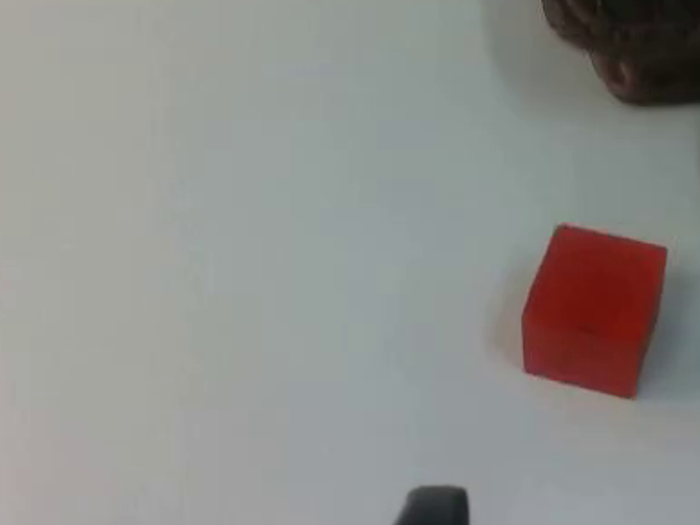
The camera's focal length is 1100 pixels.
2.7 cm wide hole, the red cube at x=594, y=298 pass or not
No
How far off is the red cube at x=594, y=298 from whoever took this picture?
434 mm.
